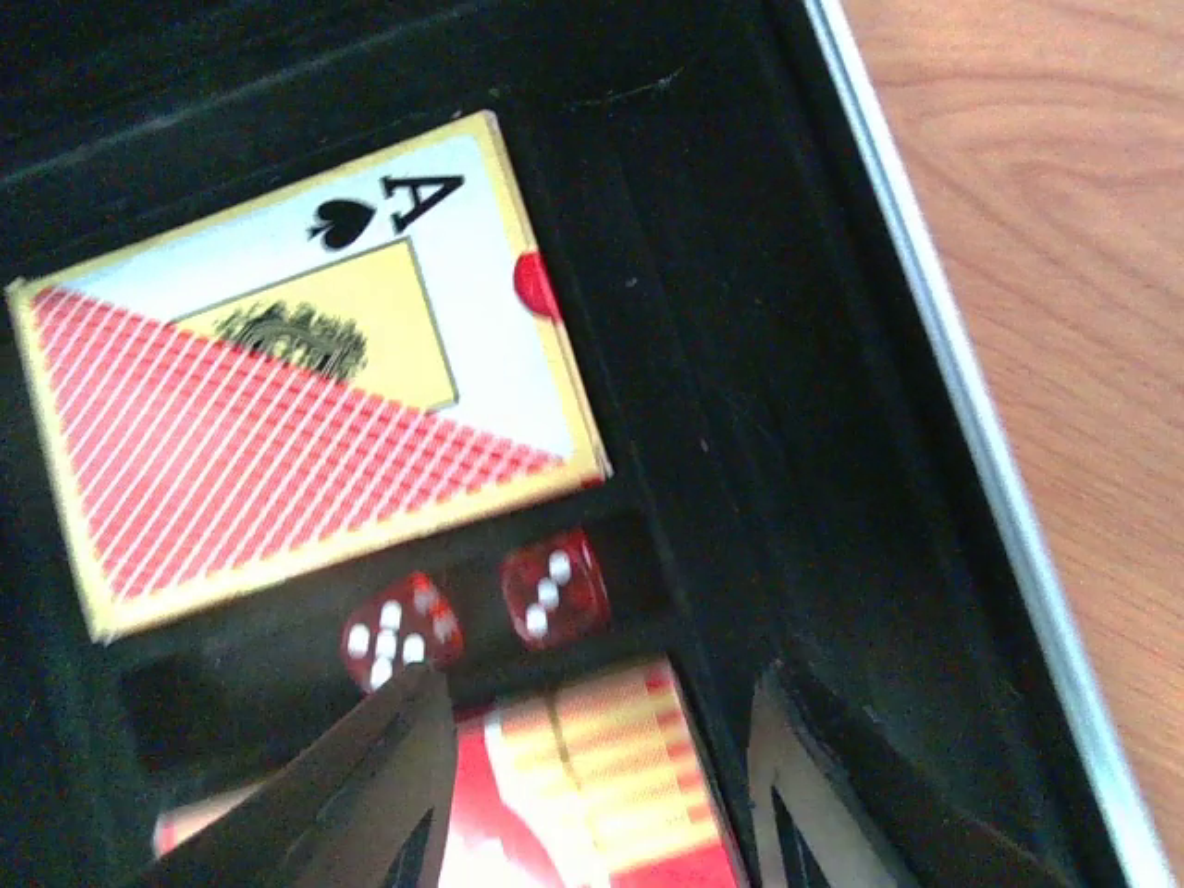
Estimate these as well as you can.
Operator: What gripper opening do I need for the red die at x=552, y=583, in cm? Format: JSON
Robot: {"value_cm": 1.7}
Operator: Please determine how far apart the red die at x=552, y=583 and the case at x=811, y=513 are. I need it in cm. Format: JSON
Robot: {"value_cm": 4.8}
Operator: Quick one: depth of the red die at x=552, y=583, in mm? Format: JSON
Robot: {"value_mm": 124}
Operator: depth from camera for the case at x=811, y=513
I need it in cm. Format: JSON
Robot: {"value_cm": 13.1}
